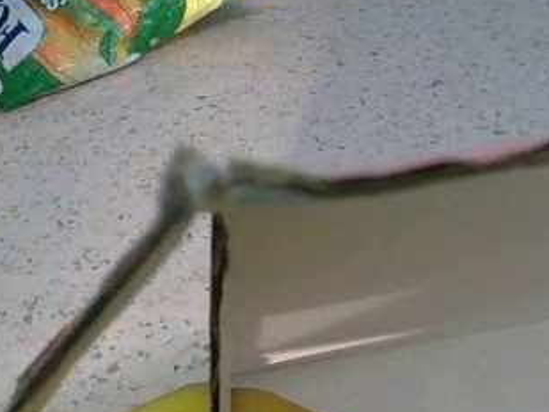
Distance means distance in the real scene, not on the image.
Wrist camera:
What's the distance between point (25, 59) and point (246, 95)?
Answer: 0.105 m
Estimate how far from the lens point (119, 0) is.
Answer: 0.328 m
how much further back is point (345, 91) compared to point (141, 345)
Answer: 0.110 m
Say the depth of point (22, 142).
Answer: 0.292 m
